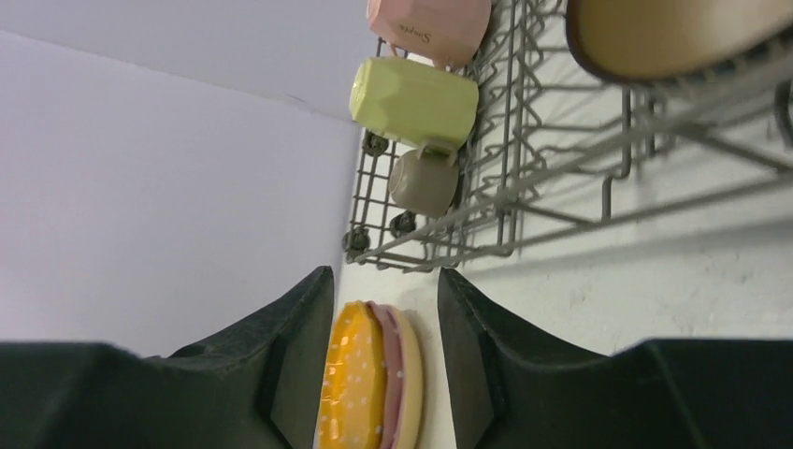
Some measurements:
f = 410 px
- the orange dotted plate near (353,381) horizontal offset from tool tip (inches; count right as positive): -1.4
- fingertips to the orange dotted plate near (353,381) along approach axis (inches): 2.2
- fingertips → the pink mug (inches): 13.4
